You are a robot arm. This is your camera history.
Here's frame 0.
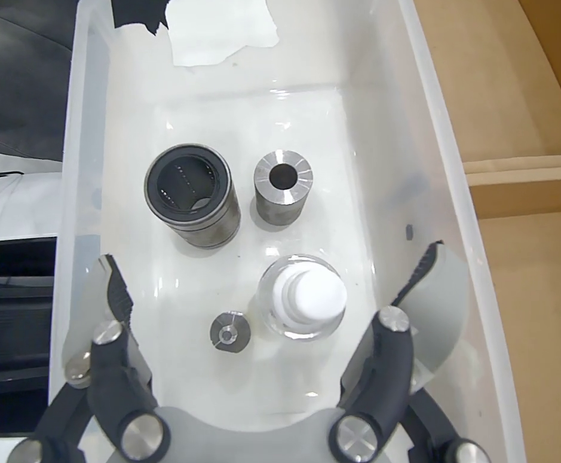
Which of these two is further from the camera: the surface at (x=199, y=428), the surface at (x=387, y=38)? surface at (x=387, y=38)
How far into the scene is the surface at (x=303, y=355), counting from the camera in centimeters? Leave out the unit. 20.9
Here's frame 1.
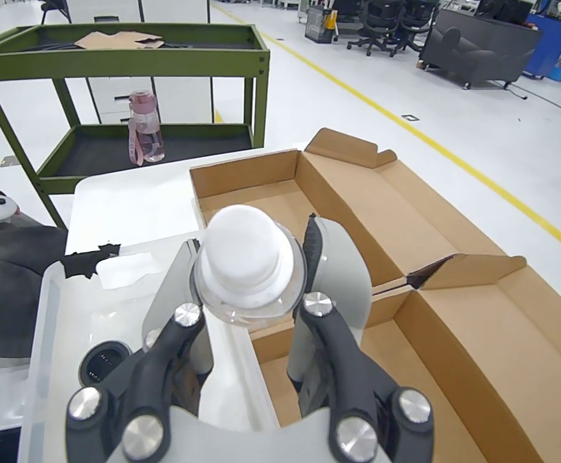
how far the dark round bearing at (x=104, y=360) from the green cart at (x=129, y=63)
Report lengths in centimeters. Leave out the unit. 59.6
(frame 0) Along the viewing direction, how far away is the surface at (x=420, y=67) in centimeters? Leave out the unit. 15.4
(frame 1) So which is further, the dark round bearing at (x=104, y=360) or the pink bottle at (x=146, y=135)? pink bottle
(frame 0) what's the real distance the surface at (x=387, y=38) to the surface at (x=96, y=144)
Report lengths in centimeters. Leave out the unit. 18.9
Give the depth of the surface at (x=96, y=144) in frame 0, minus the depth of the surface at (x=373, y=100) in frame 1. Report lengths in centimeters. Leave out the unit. -240.5
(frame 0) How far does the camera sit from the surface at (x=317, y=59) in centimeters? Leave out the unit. 23.1
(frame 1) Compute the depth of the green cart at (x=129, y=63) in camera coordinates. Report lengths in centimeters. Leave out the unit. 58.4
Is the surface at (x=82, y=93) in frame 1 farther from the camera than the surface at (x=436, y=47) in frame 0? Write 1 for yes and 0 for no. 1
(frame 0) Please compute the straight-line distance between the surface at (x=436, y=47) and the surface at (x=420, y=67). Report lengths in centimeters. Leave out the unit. 16.5
